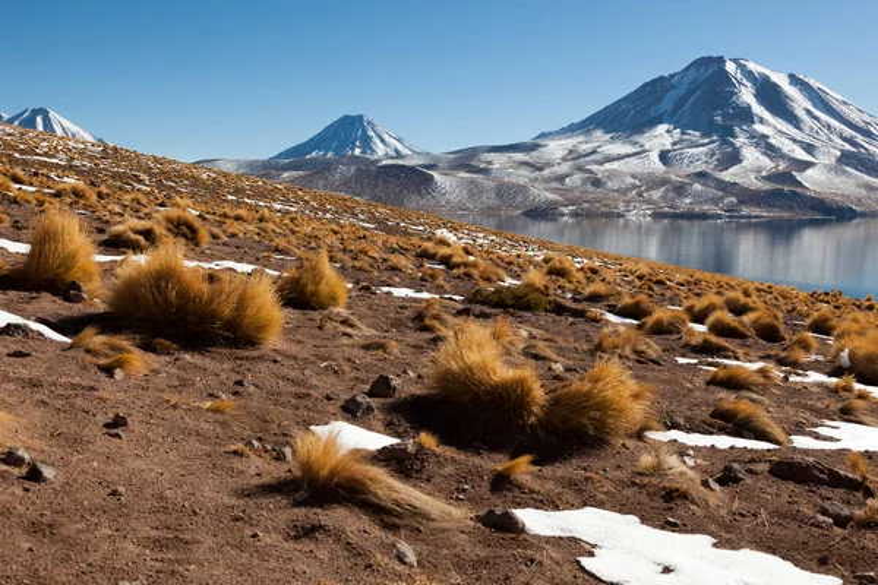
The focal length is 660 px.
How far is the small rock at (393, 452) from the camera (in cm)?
432.4
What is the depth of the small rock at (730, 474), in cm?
474.6
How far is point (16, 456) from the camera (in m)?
3.12
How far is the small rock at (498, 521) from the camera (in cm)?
353.9
